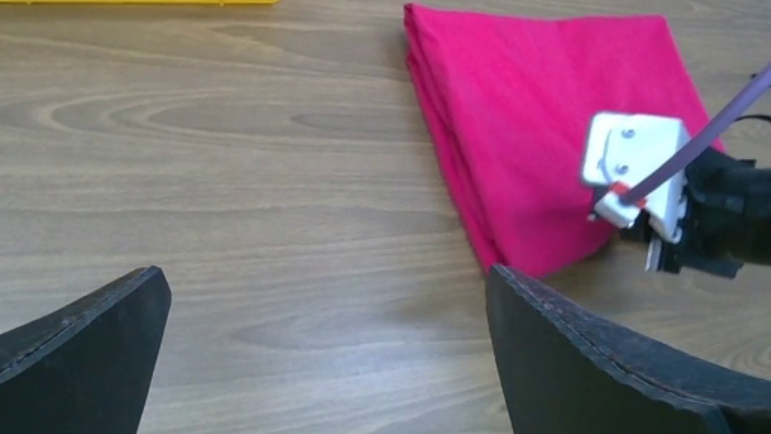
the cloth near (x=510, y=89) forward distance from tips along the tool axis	297 mm
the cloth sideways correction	right: 138 mm
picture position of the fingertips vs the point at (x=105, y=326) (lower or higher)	higher
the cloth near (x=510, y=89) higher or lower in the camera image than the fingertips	higher
